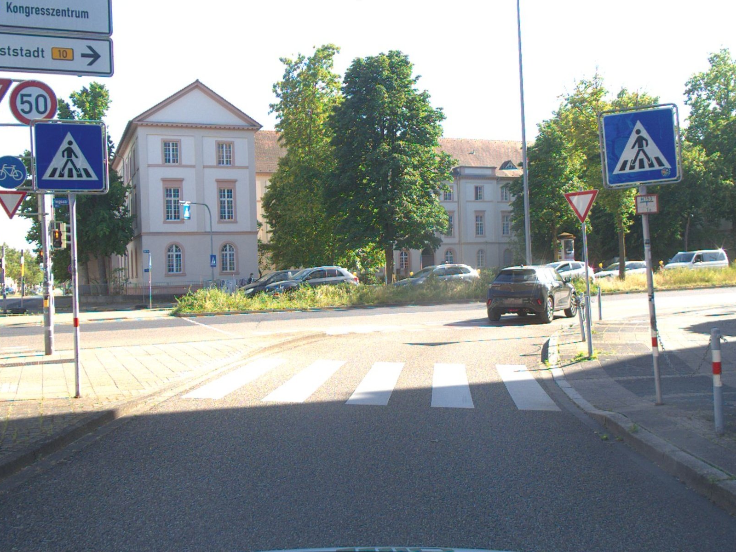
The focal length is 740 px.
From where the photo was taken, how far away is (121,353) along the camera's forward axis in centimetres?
1429

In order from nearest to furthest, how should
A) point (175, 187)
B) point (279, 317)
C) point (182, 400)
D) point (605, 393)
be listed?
point (182, 400), point (605, 393), point (279, 317), point (175, 187)

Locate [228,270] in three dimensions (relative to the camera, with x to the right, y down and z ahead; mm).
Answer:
(-10806, -397, 57388)

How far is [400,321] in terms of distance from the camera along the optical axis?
21.9 metres

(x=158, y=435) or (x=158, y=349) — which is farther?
(x=158, y=349)

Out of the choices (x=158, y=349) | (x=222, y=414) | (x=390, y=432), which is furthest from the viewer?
(x=158, y=349)

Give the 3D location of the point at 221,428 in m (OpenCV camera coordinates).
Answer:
(-1.44, 1.42, 7.28)

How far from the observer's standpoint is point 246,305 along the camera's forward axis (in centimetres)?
2685

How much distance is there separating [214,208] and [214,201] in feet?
1.75

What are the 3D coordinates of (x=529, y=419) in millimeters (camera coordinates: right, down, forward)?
(1716, 1452, 7919)

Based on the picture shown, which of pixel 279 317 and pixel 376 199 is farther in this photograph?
pixel 376 199

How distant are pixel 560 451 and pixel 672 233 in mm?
71757

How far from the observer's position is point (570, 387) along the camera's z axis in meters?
10.2

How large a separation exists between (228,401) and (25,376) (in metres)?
4.14

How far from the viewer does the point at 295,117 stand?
57654 mm

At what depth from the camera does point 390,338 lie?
16763mm

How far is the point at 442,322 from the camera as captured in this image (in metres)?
21.3

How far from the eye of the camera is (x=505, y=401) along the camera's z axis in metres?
9.01

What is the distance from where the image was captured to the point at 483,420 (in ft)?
26.0

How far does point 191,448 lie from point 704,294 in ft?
101

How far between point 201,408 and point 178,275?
49.1 meters

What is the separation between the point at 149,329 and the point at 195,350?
745 cm
